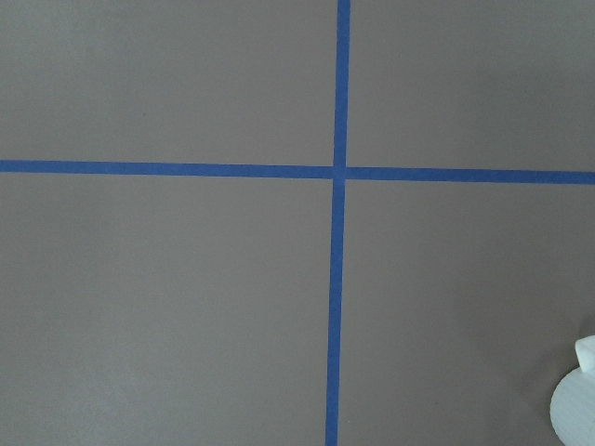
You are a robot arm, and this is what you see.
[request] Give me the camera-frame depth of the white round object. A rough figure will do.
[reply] It's 312mm away.
